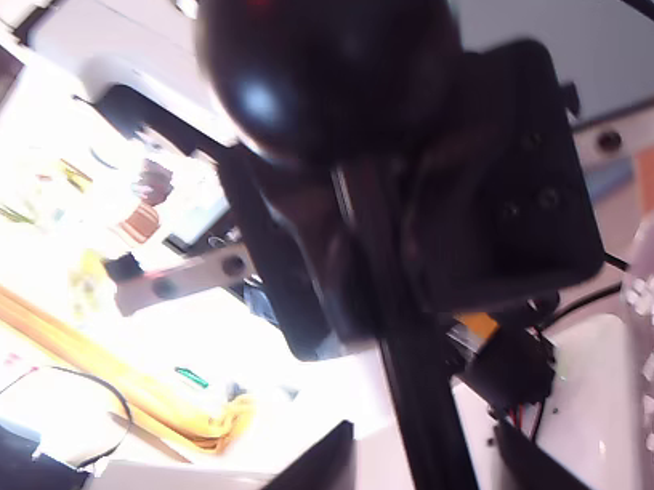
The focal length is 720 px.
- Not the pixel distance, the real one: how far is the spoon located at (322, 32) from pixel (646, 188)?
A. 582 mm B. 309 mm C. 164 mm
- A
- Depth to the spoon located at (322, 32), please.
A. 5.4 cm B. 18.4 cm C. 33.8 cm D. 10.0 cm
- D
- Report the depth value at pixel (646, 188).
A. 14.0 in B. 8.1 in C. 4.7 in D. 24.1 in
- D
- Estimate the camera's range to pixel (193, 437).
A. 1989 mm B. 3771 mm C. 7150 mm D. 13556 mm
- B
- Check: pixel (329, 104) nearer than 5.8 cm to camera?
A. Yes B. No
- B
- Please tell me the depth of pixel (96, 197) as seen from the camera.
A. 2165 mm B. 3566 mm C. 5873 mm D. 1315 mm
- B
